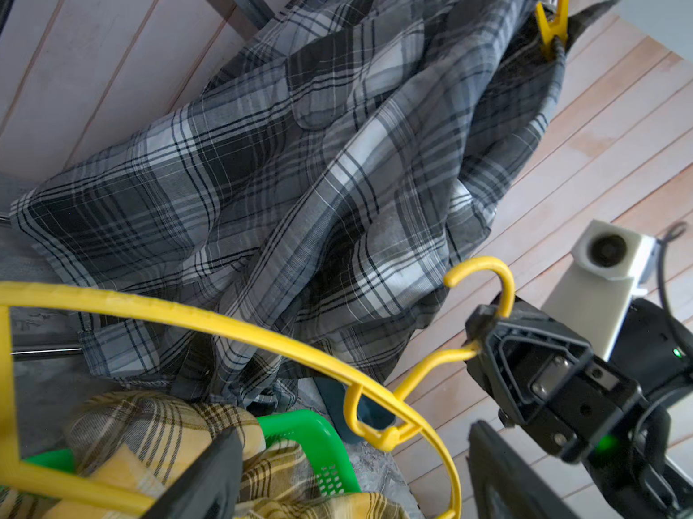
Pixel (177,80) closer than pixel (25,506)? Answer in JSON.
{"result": false}
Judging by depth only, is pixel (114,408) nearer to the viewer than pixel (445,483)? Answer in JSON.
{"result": true}
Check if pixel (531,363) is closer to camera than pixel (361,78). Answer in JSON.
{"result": true}
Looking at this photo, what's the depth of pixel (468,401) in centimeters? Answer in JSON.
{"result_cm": 67.3}
